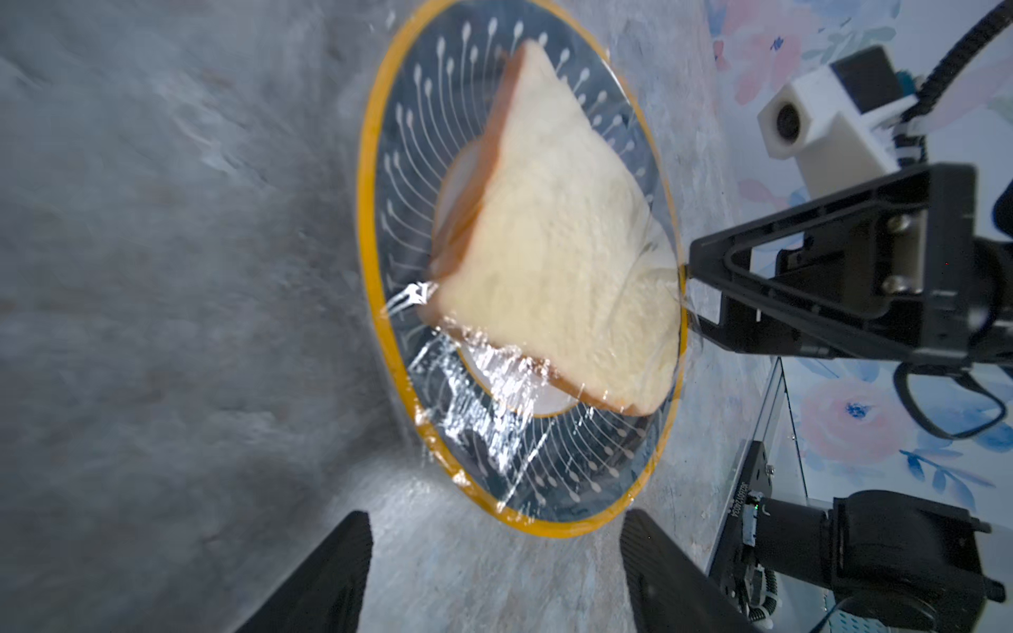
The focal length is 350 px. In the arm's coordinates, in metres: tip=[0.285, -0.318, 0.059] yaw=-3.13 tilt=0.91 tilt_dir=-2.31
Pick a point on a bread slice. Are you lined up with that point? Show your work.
Bread slice: pixel (554, 271)
Spot straight below the gripper: (416, 484)
Gap right in the picture ≈ 0.024 m
Gap up in the picture ≈ 0.069 m
Picture right, in the arm's axes = (cos(yaw), sin(yaw)) = (cos(-3.13), sin(-3.13)) = (-1.000, -0.012)
Picture up, in the arm's axes = (-sin(yaw), cos(yaw)) = (0.012, -1.000)
Move = gap right * picture right + gap up * picture up = 0.024 * (-1.000, -0.012) + 0.069 * (0.012, -1.000) = (-0.023, -0.069) m
New position = tip + move = (0.285, -0.318) + (-0.023, -0.069) = (0.262, -0.387) m
Distance to move = sqrt((-0.023)^2 + (-0.069)^2) = 0.073 m
Lined up (within 0.02 m)? 0.073 >= 0.02, so no
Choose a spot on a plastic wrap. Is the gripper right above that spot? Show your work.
Plastic wrap: pixel (543, 427)
Spot straight below the gripper: (416, 484)
Gap right in the picture ≈ 0.036 m
Gap up in the picture ≈ 0.018 m
Picture right, in the arm's axes = (cos(yaw), sin(yaw)) = (cos(-3.13), sin(-3.13)) = (-1.000, -0.012)
Picture up, in the arm's axes = (-sin(yaw), cos(yaw)) = (0.012, -1.000)
Move = gap right * picture right + gap up * picture up = 0.036 * (-1.000, -0.012) + 0.018 * (0.012, -1.000) = (-0.036, -0.018) m
New position = tip + move = (0.285, -0.318) + (-0.036, -0.018) = (0.249, -0.336) m
Distance to move = sqrt((-0.036)^2 + (-0.018)^2) = 0.040 m
Lined up (within 0.02 m)? 0.040 >= 0.02, so no
